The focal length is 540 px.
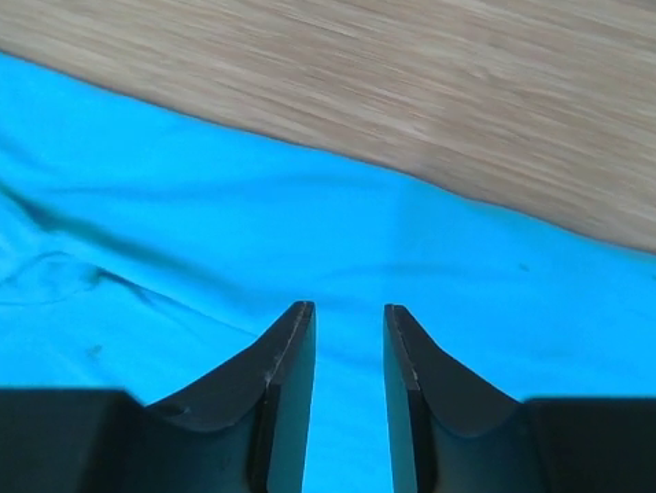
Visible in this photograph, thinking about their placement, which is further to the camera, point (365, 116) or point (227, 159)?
point (227, 159)

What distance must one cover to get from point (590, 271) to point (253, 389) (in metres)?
0.207

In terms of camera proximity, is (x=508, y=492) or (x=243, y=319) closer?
(x=508, y=492)

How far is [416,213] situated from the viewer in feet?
0.862

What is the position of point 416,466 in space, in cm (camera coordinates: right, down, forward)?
(1.3, 3.1, 7.5)

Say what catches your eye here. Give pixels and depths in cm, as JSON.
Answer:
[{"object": "cloth", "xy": [191, 264], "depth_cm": 29.8}]

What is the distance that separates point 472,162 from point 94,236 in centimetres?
21.0

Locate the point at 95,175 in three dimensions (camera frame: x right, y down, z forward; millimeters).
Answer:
(-131, -40, 309)

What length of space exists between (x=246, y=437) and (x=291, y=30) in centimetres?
25.0

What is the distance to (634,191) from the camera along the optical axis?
0.234 metres

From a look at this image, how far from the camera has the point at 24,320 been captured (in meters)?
0.332

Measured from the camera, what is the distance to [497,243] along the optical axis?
9.94 inches

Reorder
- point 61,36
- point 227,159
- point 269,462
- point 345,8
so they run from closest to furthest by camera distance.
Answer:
point 269,462
point 345,8
point 227,159
point 61,36

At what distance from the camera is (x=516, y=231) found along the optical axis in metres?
0.250

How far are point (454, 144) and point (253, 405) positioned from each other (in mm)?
207

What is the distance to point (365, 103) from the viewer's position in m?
0.268

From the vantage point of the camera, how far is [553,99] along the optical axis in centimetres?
24.1

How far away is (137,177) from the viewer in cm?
30.3
